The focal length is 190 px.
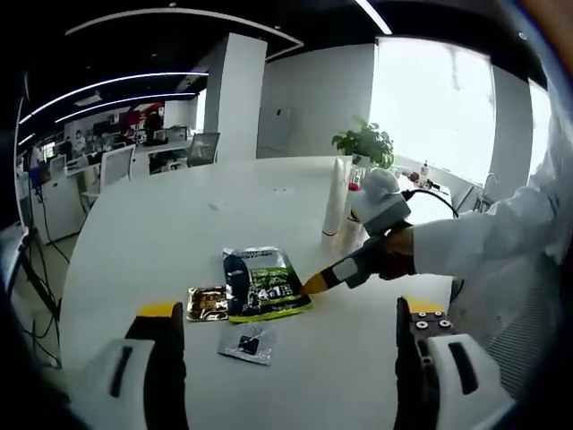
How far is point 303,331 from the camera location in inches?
8.26

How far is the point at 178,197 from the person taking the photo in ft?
1.789

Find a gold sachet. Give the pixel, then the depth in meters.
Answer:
(206,303), 0.229 meters

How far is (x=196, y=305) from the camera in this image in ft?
0.729

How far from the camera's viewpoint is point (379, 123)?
2.171 m

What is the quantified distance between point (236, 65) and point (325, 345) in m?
3.203

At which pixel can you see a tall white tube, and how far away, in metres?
(337,199), 0.335 metres

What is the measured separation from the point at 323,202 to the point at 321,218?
0.114 m

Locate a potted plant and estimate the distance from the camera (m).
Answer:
(363,141), 0.951 m

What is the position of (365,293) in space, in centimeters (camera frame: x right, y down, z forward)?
(12.2, 12.8, 27.2)

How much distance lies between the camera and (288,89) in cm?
295.7

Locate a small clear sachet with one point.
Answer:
(246,342)

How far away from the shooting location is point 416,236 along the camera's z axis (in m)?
0.186

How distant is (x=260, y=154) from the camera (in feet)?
12.366

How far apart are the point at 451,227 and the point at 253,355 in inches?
10.71

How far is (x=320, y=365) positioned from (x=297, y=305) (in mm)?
95

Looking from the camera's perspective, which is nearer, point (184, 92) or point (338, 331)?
point (338, 331)

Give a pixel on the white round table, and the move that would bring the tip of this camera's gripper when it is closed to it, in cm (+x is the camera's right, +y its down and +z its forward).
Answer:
[179,224], offset (-26.8, -2.7, 28.1)

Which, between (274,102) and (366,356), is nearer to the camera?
(366,356)

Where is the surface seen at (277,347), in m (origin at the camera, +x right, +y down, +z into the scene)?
(-0.016, 0.158, 0.186)

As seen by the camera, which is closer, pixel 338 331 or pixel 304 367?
pixel 304 367

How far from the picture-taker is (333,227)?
1.178 ft
